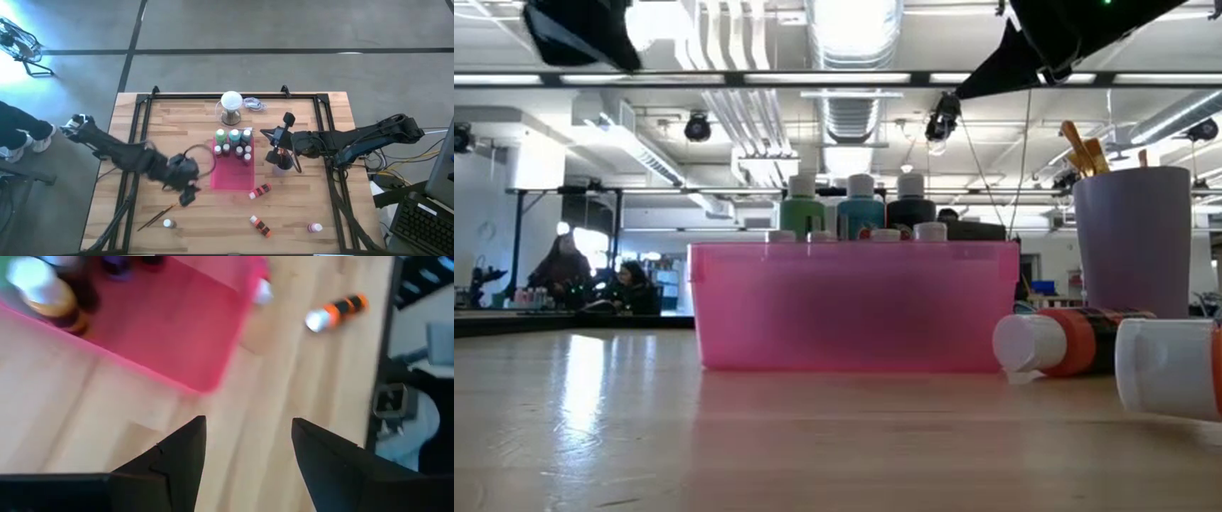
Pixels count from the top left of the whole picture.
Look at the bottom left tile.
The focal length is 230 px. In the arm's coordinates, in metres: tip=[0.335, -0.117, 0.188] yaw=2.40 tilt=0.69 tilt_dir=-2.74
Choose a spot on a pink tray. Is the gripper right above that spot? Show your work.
Pink tray: at (178, 335)
Where the gripper would land: (189, 441)
Offset right in the picture ≈ -0.020 m
Offset up in the picture ≈ 0.132 m
Picture right, in the arm's axes = (cos(yaw), sin(yaw)) = (cos(2.40), sin(2.40)) = (-0.737, 0.675)
Picture up, in the arm's axes = (-sin(yaw), cos(yaw)) = (-0.675, -0.737)
Move = offset right × picture right + offset up × picture up = -0.020 × (-0.737, 0.675) + 0.132 × (-0.675, -0.737) = (-0.074, -0.111) m
Goal = tip + move = (0.335, -0.117) + (-0.074, -0.111) = (0.261, -0.228) m
Length of the move = √((-0.074)² + (-0.111)²) = 0.133 m
Lined up (within 0.02 m)? 0.133 ≥ 0.02, so no
